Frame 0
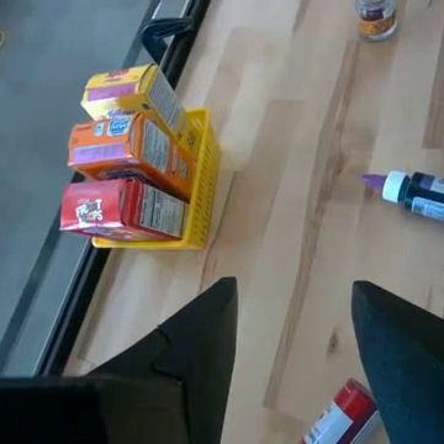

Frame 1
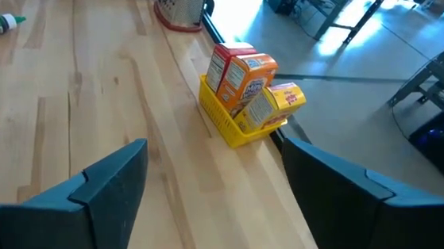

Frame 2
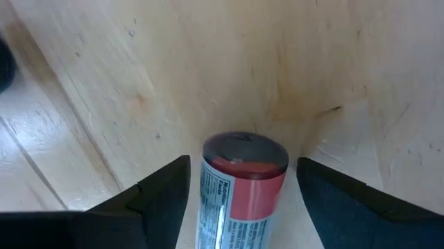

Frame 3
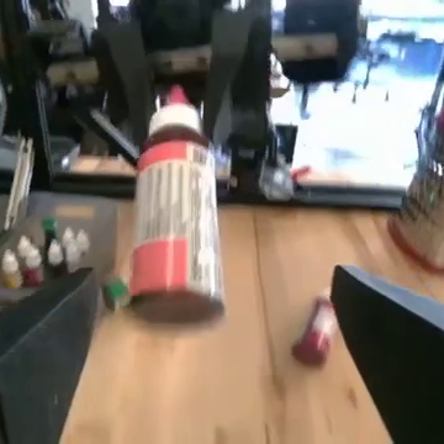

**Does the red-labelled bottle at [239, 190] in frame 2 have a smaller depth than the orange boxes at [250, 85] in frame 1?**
yes

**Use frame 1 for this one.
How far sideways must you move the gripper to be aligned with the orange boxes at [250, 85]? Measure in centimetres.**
7.7 centimeters to the right

